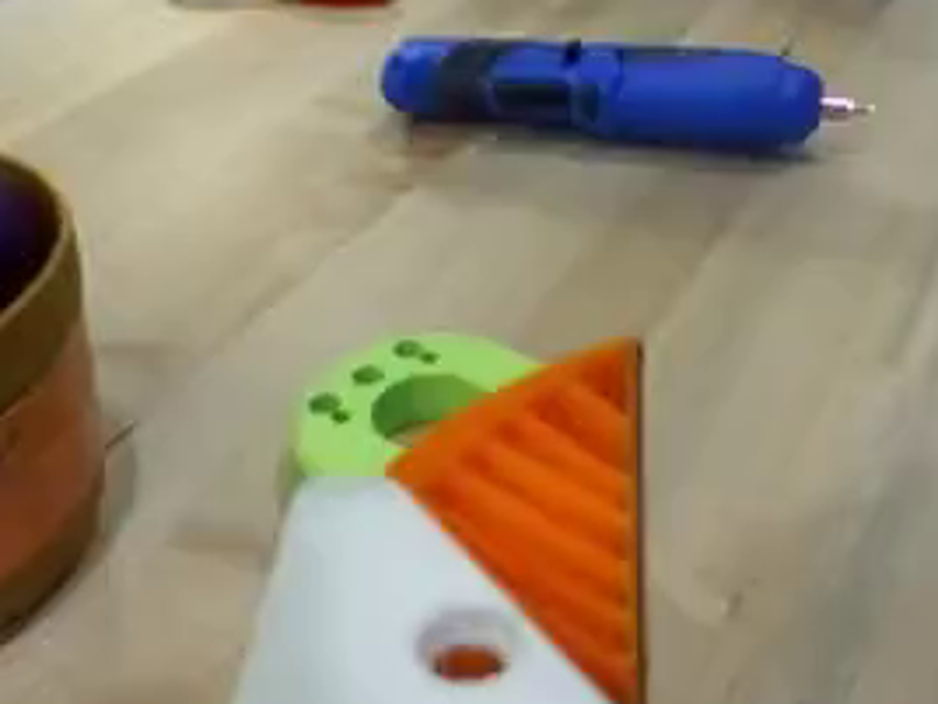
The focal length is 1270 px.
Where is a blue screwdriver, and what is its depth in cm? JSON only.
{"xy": [673, 96], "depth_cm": 57.5}
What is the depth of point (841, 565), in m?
0.389
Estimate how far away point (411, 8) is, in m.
0.727
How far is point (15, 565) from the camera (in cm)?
34.4
